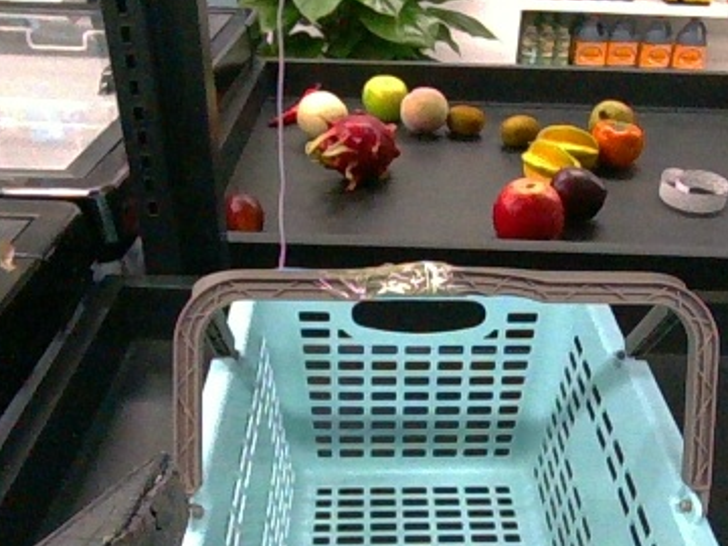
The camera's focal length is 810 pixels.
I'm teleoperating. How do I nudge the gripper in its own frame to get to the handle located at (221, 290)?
115 millimetres to the left / 131 millimetres down / 303 millimetres forward.
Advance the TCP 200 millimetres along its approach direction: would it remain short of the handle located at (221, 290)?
Yes.
